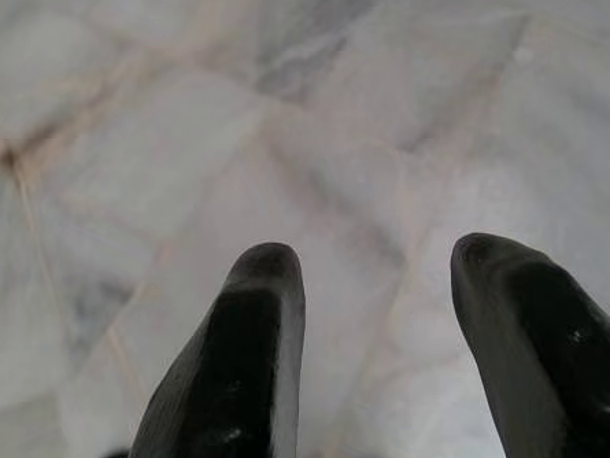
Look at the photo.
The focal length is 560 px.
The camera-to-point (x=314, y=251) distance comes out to 69 cm.
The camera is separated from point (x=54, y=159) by 77 cm.
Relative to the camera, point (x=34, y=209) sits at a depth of 76 cm.
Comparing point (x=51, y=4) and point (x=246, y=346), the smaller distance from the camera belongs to point (x=246, y=346).
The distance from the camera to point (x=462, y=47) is 73 cm.
